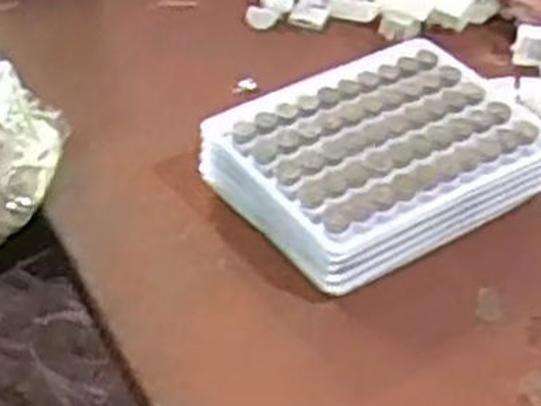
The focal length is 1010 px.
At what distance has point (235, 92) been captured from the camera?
513 millimetres

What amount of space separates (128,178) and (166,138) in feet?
0.10

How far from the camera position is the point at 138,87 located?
0.52 meters

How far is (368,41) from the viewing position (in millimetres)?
564

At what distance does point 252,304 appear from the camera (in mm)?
413

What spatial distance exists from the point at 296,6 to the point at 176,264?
0.20m

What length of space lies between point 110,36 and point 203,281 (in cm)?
19.1

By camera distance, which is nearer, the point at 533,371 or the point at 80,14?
the point at 533,371

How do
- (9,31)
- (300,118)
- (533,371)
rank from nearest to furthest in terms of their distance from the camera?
(533,371), (300,118), (9,31)

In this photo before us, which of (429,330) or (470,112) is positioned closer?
(429,330)

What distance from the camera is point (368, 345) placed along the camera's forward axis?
1.319 ft

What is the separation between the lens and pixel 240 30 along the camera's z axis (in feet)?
1.83

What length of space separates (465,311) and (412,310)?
0.02 m

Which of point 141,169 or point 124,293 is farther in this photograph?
point 141,169

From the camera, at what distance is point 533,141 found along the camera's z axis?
45.4 cm

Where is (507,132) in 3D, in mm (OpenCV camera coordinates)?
(101, -30, 452)

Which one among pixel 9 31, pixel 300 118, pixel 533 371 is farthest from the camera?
pixel 9 31

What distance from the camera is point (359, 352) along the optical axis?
0.40 metres

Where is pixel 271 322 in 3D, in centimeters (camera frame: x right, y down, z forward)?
(0.0, 4.8, 40.8)

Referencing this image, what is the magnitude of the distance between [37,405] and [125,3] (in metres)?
0.53

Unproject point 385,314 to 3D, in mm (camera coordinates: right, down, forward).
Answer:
(45, 45, 416)

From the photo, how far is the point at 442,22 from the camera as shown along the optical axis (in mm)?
569

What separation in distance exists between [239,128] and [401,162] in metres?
0.07
